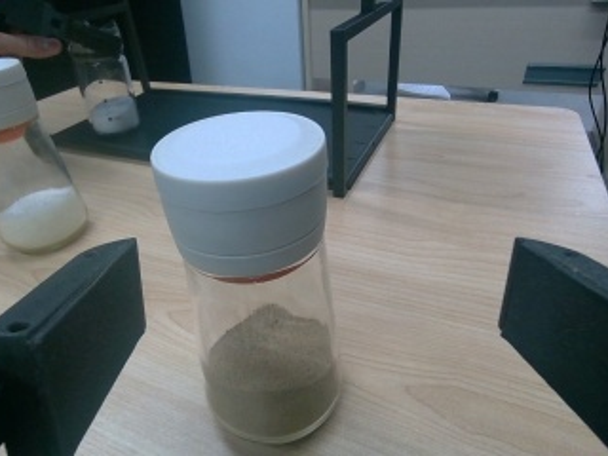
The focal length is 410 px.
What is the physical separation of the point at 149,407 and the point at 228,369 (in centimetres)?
7.0

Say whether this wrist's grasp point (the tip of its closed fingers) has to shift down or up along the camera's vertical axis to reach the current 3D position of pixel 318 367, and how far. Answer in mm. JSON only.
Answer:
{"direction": "down", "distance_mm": 46}

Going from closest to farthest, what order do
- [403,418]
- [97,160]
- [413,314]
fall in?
[403,418], [413,314], [97,160]

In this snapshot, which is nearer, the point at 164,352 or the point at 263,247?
the point at 263,247

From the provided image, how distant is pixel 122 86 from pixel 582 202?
1.534 feet

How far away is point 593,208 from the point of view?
0.31 metres

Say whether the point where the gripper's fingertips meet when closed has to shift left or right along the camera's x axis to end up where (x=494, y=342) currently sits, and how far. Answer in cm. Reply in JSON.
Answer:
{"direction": "right", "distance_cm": 9.3}

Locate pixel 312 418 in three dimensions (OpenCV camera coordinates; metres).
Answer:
(0.003, 0.078, 0.168)

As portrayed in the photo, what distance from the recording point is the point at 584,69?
53.64 inches

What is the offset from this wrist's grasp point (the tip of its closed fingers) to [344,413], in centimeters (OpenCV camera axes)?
(1.4, 7.6, 7.2)

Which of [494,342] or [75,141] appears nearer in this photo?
[494,342]

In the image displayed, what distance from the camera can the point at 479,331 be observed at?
8.68 inches

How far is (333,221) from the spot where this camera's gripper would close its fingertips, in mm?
200

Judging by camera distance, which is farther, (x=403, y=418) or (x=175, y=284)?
(x=175, y=284)

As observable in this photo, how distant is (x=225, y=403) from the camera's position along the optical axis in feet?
0.52

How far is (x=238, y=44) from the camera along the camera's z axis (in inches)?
71.38

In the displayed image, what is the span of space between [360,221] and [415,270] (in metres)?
0.06

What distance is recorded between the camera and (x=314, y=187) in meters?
0.11

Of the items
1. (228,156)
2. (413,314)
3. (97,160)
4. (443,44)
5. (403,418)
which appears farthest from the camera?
(443,44)

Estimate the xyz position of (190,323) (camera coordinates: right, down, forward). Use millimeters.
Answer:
(-64, 54, 231)

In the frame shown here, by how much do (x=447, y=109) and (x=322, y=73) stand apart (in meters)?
1.44

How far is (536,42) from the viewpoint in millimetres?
1361

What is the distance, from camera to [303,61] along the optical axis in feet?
5.86

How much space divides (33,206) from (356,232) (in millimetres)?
224

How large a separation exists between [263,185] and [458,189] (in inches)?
11.24

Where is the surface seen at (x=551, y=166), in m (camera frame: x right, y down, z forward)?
(0.221, -0.055, 0.376)

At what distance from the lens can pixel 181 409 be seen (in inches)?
7.39
